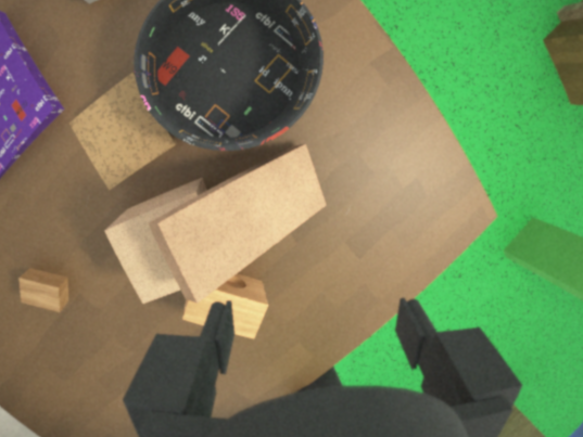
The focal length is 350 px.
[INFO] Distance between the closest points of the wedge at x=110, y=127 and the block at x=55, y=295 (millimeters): 121
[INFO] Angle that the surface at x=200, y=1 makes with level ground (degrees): 80
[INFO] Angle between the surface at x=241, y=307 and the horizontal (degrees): 0
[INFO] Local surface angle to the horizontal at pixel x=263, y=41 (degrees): 0
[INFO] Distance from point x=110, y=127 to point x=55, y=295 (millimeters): 194
